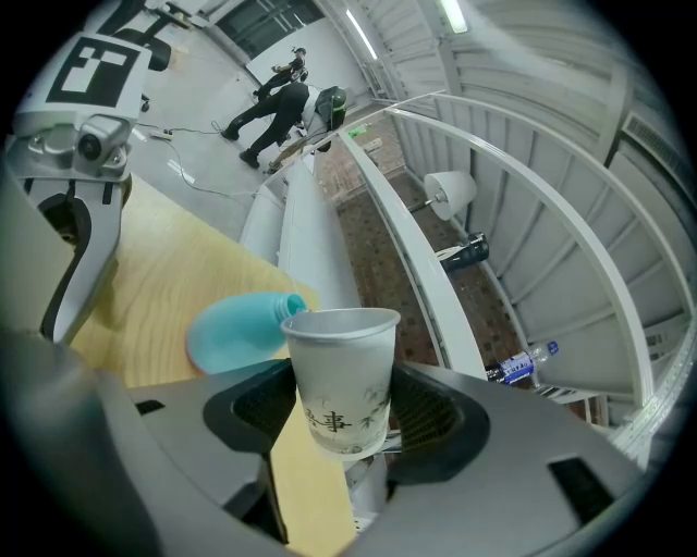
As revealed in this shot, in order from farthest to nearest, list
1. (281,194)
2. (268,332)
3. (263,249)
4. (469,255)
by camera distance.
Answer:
1. (281,194)
2. (263,249)
3. (469,255)
4. (268,332)

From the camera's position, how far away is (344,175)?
1.93 meters

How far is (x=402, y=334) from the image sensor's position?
87.1cm

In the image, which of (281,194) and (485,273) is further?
(281,194)

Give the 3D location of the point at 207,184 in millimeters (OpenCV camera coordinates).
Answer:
(-987, -678, 879)

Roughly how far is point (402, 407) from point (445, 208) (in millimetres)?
758

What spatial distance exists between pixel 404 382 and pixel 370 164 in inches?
28.87

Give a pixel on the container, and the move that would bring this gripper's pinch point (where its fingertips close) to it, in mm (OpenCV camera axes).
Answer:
(235, 332), offset (-80, -10, 7)

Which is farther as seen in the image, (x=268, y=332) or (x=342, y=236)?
(x=342, y=236)

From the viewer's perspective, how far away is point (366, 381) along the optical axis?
6.6 cm

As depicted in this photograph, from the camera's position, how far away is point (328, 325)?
4.23 inches

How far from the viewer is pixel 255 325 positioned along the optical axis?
0.369 ft

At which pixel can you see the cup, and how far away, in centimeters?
(340, 375), 6.3 centimeters

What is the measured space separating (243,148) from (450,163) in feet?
6.71

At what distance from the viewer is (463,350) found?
22.2 cm

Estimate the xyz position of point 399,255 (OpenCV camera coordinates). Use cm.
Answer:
(37.0, -16.2, 109.1)

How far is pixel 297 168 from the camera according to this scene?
3.454ft

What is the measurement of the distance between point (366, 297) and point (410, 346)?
0.41 m

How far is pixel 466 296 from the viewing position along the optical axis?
78.3cm
